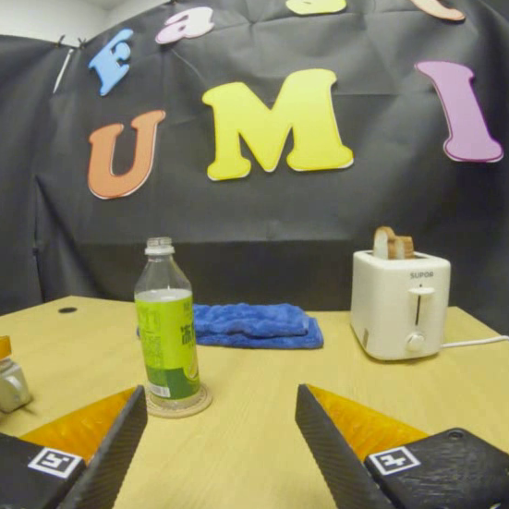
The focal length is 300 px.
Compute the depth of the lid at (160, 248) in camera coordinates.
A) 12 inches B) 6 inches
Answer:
A
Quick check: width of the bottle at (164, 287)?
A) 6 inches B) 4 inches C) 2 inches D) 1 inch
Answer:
C
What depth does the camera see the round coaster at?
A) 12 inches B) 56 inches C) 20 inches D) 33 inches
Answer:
A
